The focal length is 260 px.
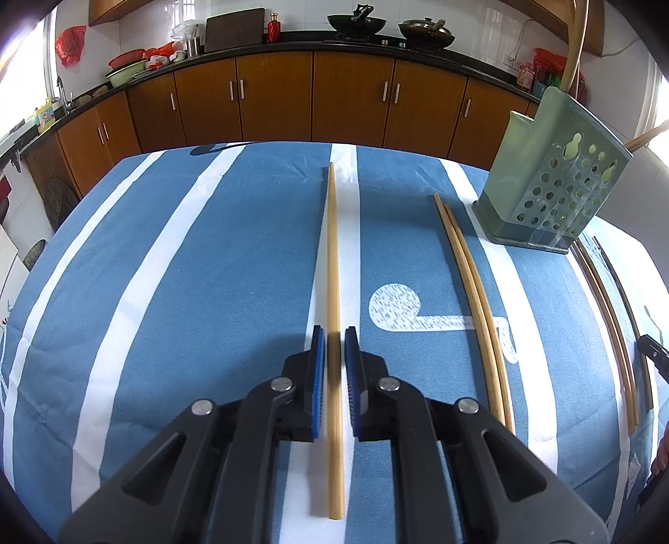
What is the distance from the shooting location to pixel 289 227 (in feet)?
0.586

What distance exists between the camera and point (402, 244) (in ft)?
0.574

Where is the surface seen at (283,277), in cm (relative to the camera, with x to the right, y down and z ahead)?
(-3.0, 0.2, 15.1)

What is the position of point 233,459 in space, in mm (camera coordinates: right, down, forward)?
(-23, 43, 45)

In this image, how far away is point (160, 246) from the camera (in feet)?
0.527

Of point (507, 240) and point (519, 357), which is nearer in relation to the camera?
point (519, 357)

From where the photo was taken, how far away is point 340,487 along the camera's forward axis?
81 millimetres

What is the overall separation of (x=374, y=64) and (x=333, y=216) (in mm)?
1145

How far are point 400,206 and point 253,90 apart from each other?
1.215 m

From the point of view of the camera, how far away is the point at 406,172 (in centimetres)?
24.3

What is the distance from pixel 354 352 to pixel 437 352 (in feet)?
0.188

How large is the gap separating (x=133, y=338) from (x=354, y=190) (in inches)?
7.93

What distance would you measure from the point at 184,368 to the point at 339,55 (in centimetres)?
125.9

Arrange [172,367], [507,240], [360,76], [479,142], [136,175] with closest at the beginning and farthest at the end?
[172,367] < [507,240] < [136,175] < [360,76] < [479,142]

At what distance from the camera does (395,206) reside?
203 mm

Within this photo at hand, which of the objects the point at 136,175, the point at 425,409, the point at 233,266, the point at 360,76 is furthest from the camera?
the point at 360,76

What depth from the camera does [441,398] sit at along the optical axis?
0.109m

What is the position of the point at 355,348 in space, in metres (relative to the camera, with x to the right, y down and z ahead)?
(0.009, 0.030, 0.099)

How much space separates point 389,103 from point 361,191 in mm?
1120

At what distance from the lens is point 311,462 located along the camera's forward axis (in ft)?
0.291

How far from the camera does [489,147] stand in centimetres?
111.5

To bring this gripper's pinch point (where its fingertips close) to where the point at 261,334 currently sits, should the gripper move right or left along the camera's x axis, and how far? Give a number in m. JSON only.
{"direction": "left", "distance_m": 0.037}

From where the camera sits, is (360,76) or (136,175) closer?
(136,175)

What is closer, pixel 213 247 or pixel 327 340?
pixel 327 340

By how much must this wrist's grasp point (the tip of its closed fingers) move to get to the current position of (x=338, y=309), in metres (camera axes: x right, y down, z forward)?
(0.003, -0.015, 0.007)

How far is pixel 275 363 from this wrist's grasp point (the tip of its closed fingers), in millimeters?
32

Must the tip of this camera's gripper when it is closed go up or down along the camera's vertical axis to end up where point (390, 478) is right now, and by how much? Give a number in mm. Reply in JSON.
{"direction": "down", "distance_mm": 55}
